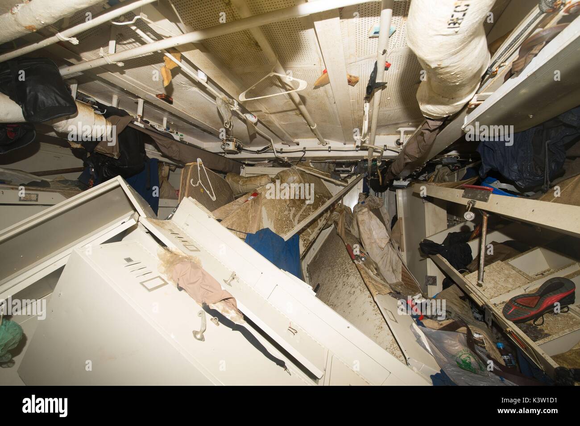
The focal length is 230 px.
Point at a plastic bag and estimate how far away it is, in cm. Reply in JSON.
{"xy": [458, 358], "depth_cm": 99.6}
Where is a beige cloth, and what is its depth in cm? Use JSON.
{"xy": [200, 284], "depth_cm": 69.6}
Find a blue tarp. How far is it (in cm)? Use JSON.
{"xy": [277, 250], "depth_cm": 129.4}
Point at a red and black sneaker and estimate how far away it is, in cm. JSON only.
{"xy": [540, 300], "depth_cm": 98.1}
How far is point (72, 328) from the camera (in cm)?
63.2
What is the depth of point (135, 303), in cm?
58.6
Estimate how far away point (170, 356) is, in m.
0.561
